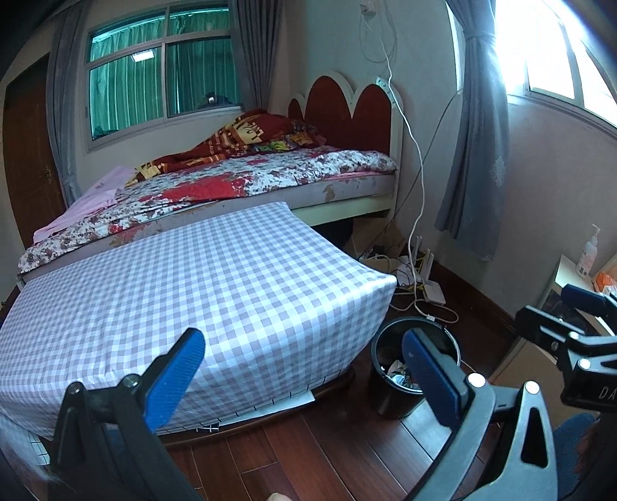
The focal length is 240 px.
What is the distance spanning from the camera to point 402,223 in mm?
1256

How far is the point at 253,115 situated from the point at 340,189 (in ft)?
4.05

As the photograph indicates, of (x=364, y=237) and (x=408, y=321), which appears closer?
(x=408, y=321)

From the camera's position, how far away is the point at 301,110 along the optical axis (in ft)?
5.77

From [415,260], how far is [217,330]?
1121mm

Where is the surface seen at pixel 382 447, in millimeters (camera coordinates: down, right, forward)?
(517, 227, 483)

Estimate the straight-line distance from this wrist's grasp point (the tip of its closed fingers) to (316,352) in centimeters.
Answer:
31.9

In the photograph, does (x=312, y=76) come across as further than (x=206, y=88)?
No

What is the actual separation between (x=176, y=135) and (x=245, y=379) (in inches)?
84.79

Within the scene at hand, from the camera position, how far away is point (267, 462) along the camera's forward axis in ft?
1.54

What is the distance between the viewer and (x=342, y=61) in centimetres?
115.6

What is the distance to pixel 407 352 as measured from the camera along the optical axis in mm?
103

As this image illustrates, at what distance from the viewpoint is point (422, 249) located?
1.17 m

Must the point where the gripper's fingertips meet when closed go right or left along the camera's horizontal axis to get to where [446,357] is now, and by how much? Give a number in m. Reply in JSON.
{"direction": "right", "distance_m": 0.063}

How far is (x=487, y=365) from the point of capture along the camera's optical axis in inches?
24.99

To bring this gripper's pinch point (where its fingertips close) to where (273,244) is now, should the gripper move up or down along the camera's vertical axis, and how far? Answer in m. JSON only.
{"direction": "up", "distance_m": 0.079}

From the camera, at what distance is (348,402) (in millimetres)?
622

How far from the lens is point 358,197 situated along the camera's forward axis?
108.3cm

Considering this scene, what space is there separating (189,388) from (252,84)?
231.7 cm

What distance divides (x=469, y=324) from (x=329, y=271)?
0.82 m

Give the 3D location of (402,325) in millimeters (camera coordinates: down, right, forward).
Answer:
(176, 281, 599)

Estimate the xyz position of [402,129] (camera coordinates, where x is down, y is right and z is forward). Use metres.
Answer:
(-0.690, 0.528, 1.006)

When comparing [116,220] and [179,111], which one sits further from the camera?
[179,111]

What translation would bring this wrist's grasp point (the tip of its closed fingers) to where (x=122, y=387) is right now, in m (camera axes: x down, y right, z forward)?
(0.012, -0.066, -0.071)

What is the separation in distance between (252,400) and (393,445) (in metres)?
0.43

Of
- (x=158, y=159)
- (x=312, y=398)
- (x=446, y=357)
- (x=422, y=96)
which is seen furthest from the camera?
(x=158, y=159)

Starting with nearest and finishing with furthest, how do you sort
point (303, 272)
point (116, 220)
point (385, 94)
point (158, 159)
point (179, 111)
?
1. point (303, 272)
2. point (116, 220)
3. point (385, 94)
4. point (158, 159)
5. point (179, 111)
